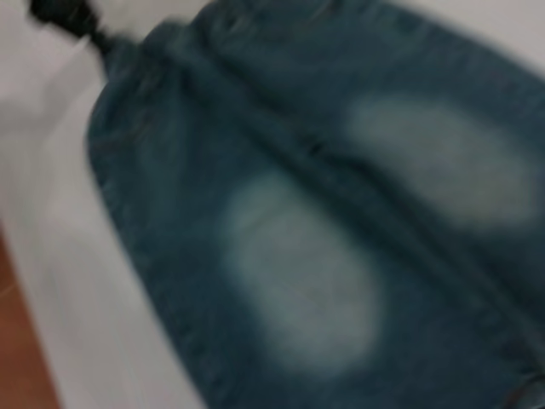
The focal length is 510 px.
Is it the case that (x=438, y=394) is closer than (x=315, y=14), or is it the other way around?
(x=438, y=394)

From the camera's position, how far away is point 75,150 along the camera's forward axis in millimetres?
525

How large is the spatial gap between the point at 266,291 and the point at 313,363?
2.58 inches

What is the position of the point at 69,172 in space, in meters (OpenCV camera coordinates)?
(-0.206, -0.033, 0.513)

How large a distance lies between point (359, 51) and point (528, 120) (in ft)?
0.538

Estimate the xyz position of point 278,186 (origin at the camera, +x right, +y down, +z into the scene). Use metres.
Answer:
(0.000, -0.017, 0.435)

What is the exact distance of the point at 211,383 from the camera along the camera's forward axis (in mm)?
359

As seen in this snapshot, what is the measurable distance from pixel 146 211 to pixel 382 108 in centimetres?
22.3

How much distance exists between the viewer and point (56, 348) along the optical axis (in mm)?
413

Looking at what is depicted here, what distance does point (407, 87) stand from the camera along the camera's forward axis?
443mm

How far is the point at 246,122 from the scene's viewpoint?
1.545 ft

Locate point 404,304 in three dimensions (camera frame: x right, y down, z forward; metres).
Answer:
(0.086, 0.067, 0.352)

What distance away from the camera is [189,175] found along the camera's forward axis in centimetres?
46.4

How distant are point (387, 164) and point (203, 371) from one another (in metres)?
0.208

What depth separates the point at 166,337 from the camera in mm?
390

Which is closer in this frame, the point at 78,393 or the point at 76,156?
the point at 78,393

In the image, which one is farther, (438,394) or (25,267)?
(25,267)

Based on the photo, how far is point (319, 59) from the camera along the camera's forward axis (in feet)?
1.610

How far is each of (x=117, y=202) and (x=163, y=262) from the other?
84 millimetres

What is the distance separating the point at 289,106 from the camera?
1.539 ft

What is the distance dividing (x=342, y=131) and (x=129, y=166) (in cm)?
20.3
